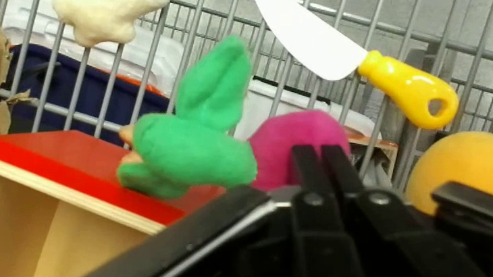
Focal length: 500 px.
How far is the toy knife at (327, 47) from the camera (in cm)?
27.5
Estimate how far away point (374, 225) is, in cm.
11.8
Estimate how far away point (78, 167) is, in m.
0.213
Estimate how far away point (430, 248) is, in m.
0.104
